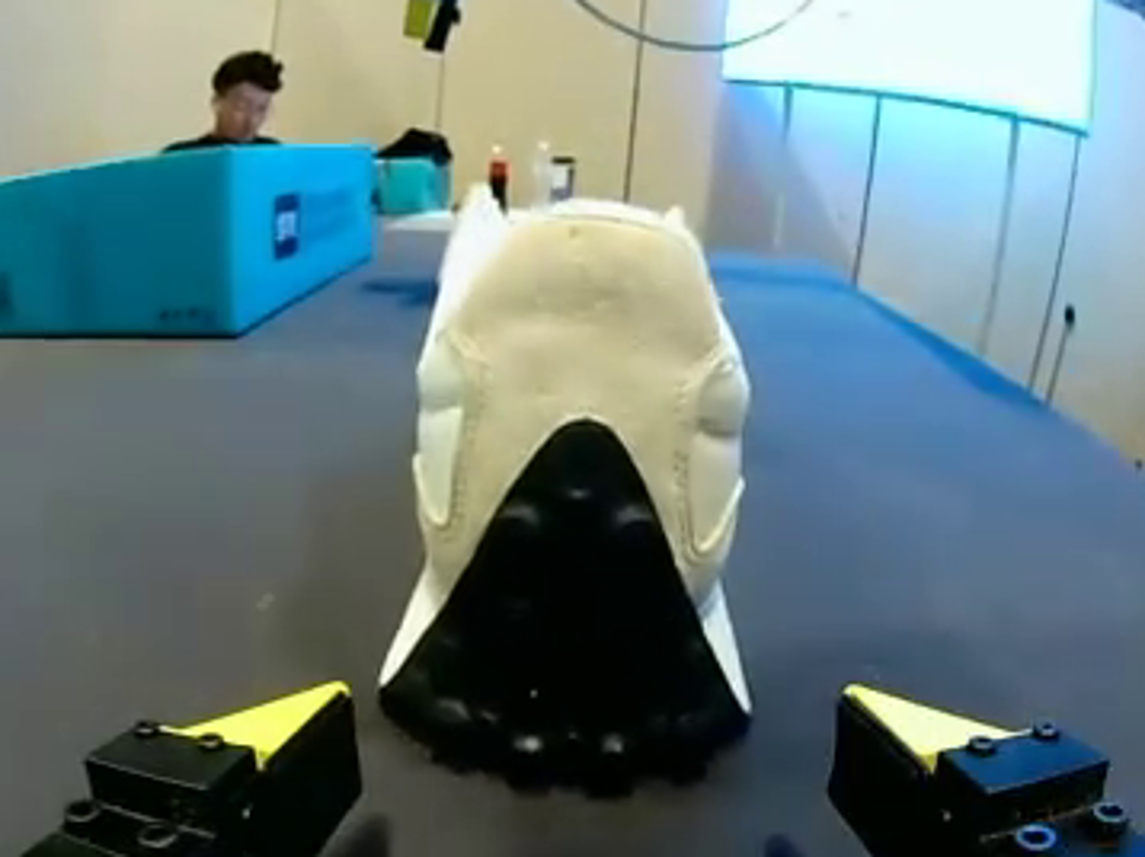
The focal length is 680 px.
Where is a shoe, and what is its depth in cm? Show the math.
Pixel: (561, 650)
Edge pixels: (418, 481), (737, 505)
Span in the image = √((737 - 418)² + (505 - 481)²) = 320 px
Physical span ≈ 6.6 cm
Depth = focal length · physical span / span in the image = 680 · 6.6 / 320 = 14.0 cm
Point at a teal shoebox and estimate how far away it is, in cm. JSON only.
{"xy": [199, 241], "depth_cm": 41.0}
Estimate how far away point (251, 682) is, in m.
0.158
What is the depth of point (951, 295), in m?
2.132
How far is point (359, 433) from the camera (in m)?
0.312
